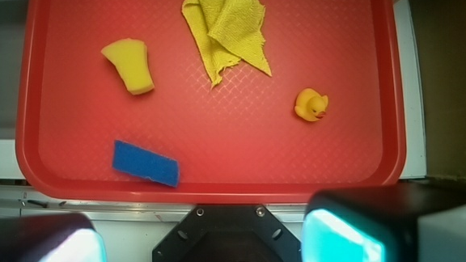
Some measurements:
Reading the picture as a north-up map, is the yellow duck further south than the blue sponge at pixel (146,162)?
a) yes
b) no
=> b
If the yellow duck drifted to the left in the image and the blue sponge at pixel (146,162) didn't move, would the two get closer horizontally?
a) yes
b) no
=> a
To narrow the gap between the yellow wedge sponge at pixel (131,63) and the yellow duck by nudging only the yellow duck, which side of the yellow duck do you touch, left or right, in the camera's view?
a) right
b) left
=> a
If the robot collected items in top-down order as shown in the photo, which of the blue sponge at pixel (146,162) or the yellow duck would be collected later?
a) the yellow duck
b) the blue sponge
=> b
